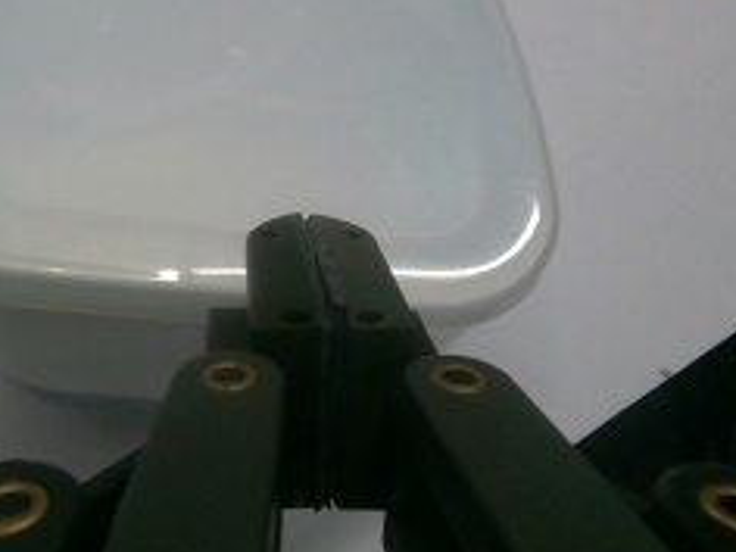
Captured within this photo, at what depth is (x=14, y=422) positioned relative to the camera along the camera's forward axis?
5.62 inches

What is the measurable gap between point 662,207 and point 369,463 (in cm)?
18.6

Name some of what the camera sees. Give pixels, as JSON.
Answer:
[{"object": "box", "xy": [207, 151]}]

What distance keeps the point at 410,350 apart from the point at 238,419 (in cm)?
2.5

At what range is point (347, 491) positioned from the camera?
8.5cm

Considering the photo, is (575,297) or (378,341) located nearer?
(378,341)

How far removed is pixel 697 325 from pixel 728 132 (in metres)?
0.091

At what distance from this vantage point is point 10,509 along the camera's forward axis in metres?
0.057

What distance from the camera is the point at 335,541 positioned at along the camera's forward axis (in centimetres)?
15.2

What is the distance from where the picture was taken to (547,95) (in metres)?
0.251

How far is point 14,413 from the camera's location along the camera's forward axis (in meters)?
0.144

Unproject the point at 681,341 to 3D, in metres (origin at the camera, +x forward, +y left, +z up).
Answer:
(0.211, -0.089, -0.019)

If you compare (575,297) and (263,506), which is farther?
(575,297)

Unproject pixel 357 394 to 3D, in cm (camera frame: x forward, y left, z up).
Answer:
(8.3, 0.2, -1.4)

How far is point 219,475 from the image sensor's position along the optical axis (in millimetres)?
60

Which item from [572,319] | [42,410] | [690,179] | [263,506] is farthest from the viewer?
[690,179]

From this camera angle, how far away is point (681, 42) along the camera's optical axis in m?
0.290

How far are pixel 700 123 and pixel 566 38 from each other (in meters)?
0.057
